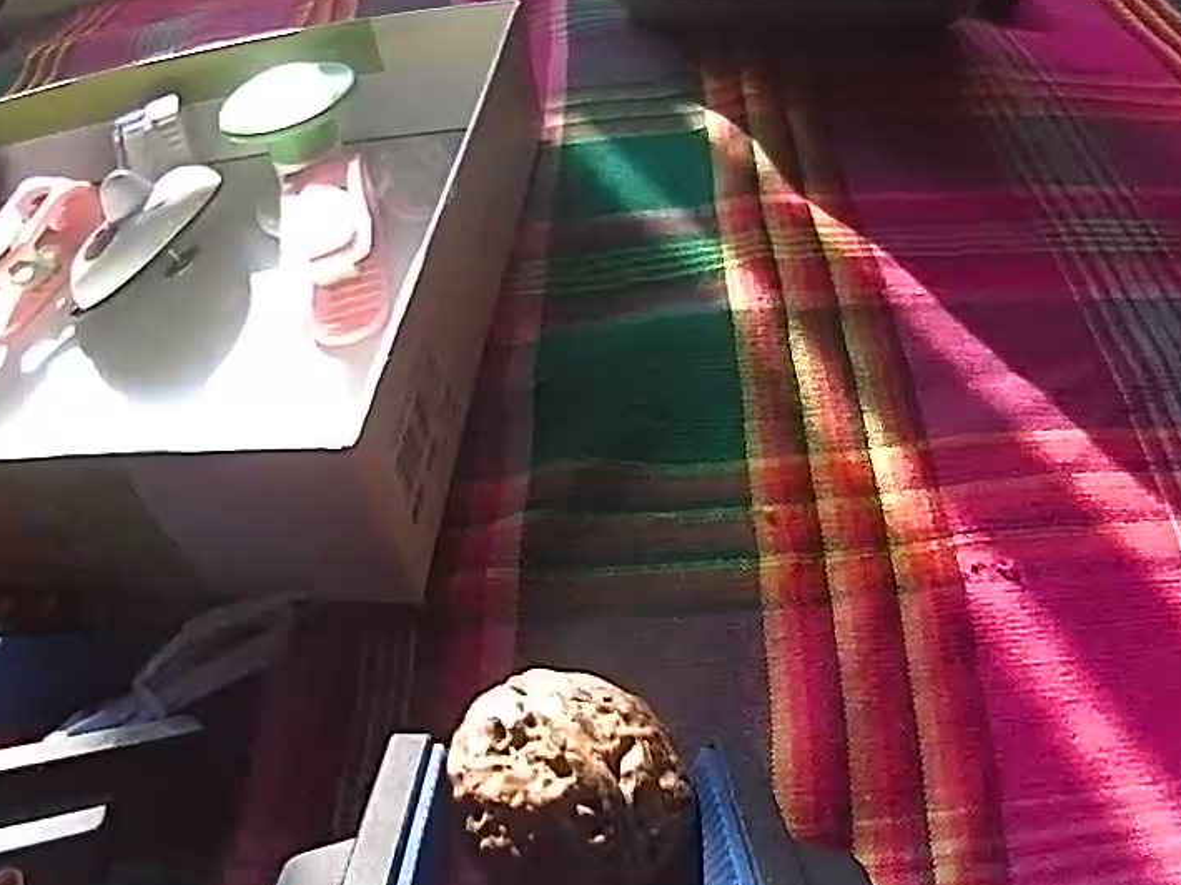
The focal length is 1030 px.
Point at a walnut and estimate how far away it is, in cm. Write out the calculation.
Position in the image: (563, 771)
Edges: (460, 823), (675, 752)
Apparent span = √((675 - 460)² + (823 - 752)²) = 226 px
Real span ≈ 2.6 cm
Depth = focal length · real span / apparent span = 1030 · 2.6 / 226 = 11.8 cm
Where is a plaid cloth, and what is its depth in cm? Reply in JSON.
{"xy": [1052, 433], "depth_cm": 16.0}
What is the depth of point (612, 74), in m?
0.265
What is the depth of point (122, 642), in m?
0.160
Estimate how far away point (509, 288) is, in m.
0.206
